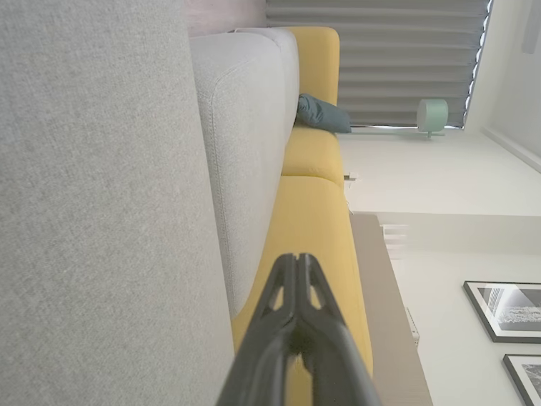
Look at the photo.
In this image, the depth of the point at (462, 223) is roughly 206 centimeters.
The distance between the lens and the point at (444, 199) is 222 centimeters.
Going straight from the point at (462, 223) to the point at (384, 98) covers 209 centimeters.
